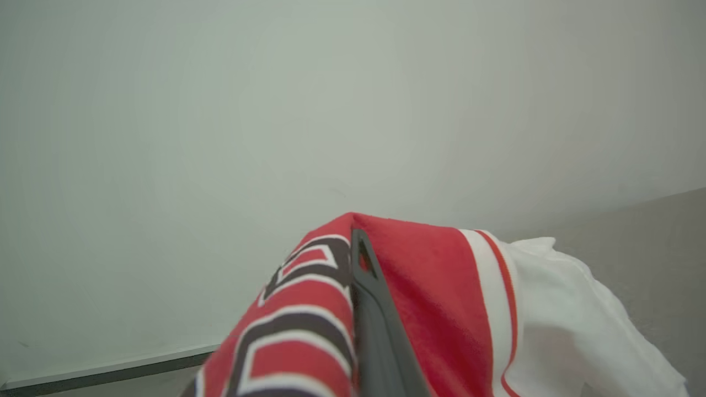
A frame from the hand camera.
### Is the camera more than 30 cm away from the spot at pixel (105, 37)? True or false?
true

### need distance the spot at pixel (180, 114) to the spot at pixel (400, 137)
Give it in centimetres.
approximately 48.1 cm

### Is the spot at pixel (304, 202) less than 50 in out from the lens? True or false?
true

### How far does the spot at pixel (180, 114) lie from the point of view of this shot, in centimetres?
approximately 56.0 cm

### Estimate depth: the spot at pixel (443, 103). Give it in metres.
approximately 0.623 m

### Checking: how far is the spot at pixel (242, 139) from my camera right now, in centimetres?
approximately 59.2 cm

